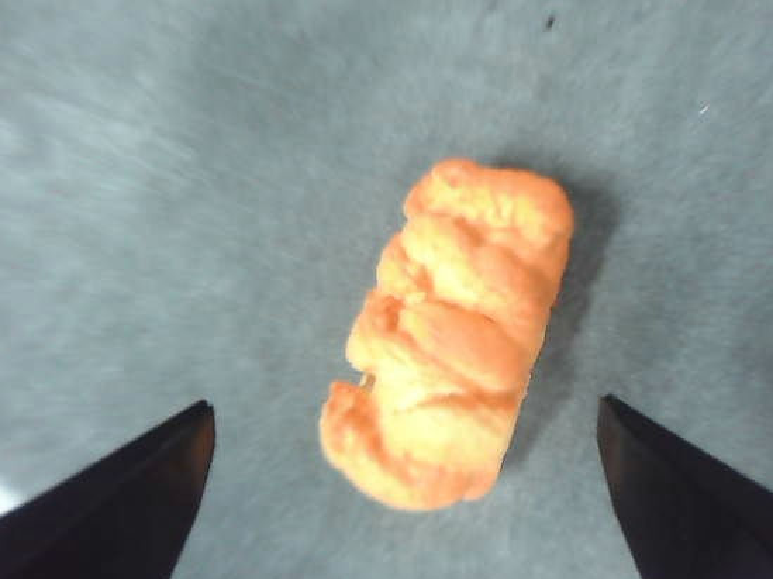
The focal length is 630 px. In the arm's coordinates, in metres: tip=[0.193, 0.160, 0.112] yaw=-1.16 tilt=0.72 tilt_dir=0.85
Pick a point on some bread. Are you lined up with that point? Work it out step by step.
Bread: pixel (452, 333)
Going straight down, the gripper lands at: (485, 428)
Error right in the image: about -0.008 m
Error up in the image: about 0.026 m
Image right, in the arm's axes = (cos(yaw), sin(yaw)) = (cos(-1.16), sin(-1.16)) = (0.399, -0.917)
Image up, in the arm's axes = (-sin(yaw), cos(yaw)) = (0.917, 0.399)
Move = error right * image right + error up * image up = -0.008 * (0.399, -0.917) + 0.026 * (0.917, 0.399) = (0.021, 0.018) m
New position = tip + move = (0.193, 0.160) + (0.021, 0.018) = (0.214, 0.178) m
Distance to move = sqrt(0.021^2 + 0.018^2) = 0.028 m
Lined up (within 0.02 m)? 0.028 >= 0.02, so no
